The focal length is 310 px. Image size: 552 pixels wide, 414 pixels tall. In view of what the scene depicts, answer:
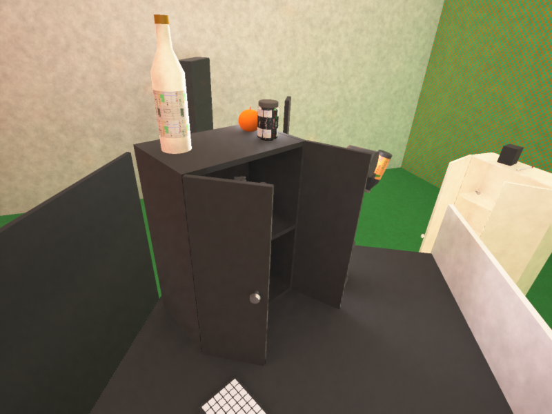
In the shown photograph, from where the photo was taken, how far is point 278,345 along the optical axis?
1.003 m

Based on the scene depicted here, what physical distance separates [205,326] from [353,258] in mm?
773

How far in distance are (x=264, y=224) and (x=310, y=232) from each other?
40.2cm

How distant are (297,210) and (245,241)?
358 millimetres

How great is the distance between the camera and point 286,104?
2.620 meters

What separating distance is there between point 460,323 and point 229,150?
102.0 centimetres

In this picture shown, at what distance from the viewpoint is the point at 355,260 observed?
1403 millimetres

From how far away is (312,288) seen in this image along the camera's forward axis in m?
1.162

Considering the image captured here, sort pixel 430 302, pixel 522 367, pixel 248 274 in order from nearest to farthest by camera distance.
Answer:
pixel 248 274, pixel 522 367, pixel 430 302

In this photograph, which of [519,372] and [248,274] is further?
[519,372]

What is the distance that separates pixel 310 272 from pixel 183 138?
0.655m

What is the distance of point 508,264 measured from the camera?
175.0 cm

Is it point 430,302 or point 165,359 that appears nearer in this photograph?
point 165,359

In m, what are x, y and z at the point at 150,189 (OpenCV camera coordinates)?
(-0.344, -0.048, 0.843)

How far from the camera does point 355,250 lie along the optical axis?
1466 millimetres

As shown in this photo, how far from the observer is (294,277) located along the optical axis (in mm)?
1184

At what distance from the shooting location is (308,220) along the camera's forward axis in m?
1.042

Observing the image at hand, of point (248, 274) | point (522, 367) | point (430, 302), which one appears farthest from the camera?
point (430, 302)

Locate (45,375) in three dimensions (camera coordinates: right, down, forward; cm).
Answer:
(-78.8, 57.8, 105.6)

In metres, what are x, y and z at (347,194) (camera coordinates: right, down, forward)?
(0.216, -0.039, 0.932)

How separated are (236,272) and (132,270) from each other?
100.0cm

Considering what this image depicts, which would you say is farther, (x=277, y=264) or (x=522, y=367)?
(x=277, y=264)

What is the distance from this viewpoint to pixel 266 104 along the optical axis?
2.811 ft
